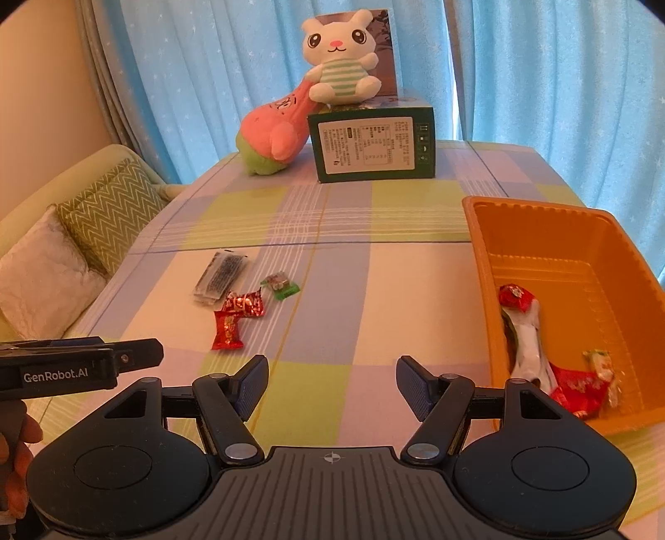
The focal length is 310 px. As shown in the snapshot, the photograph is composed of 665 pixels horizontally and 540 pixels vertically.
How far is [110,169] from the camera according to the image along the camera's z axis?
38.79 inches

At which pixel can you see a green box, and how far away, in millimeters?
[372,148], 468 millimeters

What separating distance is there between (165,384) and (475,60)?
829 millimetres

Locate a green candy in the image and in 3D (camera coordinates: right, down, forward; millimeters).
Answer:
(281, 285), at (-53, -2, 335)

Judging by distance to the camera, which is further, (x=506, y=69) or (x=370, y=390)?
(x=506, y=69)

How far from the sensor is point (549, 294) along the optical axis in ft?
0.915

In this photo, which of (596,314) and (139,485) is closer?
(139,485)

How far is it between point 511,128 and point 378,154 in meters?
0.443

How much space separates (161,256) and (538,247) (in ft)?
1.752

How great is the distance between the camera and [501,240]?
12.63 inches

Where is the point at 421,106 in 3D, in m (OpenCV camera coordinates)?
(0.142, -0.281, 0.412)

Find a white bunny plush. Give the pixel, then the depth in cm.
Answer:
[339,62], 40.3 cm

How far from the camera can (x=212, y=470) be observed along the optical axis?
0.052 metres

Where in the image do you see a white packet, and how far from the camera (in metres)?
(527, 345), 0.216 metres

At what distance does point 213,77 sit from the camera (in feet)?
2.726

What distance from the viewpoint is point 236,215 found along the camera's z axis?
1.613ft

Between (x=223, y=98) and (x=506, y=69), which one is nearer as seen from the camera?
(x=506, y=69)

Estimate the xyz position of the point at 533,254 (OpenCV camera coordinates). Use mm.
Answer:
(244, -40, 318)

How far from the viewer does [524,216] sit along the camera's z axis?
0.300m

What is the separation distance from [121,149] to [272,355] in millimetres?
1390

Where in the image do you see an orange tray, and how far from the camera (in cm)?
(478, 233), 26.7 cm

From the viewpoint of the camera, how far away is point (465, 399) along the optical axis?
77mm
